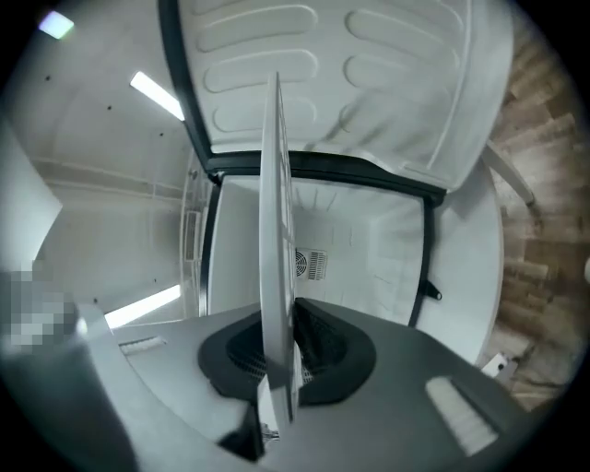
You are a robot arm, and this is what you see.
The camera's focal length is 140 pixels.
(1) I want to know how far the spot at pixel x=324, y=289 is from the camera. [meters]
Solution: The spot at pixel x=324, y=289 sits about 0.425 m away.
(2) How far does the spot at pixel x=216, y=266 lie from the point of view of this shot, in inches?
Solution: About 10.1 in from the camera.
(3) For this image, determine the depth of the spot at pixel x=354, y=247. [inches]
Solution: Estimated at 16.7 in.
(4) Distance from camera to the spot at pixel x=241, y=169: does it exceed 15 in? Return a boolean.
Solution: False
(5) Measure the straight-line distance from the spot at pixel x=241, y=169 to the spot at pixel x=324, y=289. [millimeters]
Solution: Roughly 401 mm.
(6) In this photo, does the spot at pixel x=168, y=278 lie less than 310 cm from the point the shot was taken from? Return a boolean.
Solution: True
